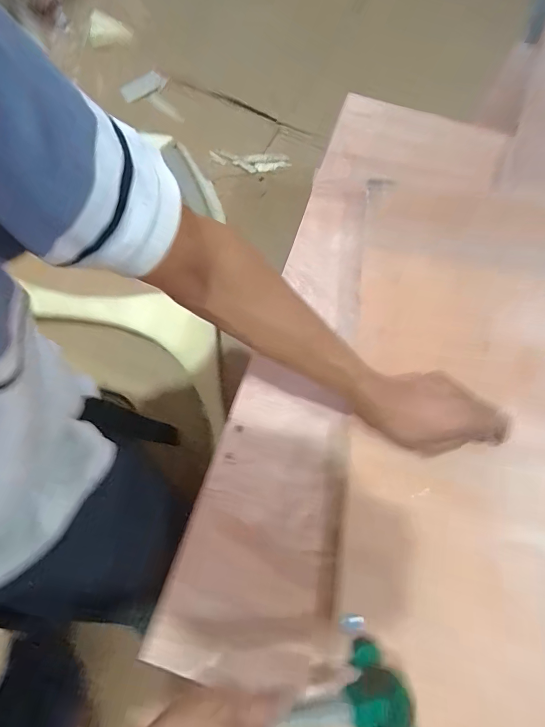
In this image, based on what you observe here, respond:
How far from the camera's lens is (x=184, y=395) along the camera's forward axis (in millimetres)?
742

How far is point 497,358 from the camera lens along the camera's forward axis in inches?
17.60

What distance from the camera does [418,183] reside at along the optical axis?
1.673ft

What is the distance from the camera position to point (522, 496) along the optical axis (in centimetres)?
41.5

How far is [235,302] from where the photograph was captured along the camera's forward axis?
30.6 centimetres

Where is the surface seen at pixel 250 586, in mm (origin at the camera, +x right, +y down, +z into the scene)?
(-24, 250, 429)

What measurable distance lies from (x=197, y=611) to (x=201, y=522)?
90mm

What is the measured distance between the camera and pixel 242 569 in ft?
1.427

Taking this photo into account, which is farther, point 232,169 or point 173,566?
point 232,169

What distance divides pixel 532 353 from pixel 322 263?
11.15 inches

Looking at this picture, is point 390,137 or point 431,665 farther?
point 390,137

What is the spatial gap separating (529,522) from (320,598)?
0.242 meters

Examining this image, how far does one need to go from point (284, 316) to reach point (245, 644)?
0.357m

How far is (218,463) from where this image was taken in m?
0.454

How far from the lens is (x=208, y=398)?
73.3 cm

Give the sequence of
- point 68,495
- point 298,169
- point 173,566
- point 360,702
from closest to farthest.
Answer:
point 360,702
point 68,495
point 173,566
point 298,169

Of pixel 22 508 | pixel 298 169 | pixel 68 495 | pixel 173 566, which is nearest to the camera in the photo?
pixel 22 508

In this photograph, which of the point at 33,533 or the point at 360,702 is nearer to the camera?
the point at 360,702

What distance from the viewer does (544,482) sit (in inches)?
16.53

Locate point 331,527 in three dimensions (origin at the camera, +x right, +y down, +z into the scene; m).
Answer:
(0.068, 0.187, 0.435)

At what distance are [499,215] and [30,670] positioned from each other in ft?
2.968

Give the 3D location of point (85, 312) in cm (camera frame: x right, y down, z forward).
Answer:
(-35.3, -9.8, 71.9)

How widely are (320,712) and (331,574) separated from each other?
13.0 centimetres
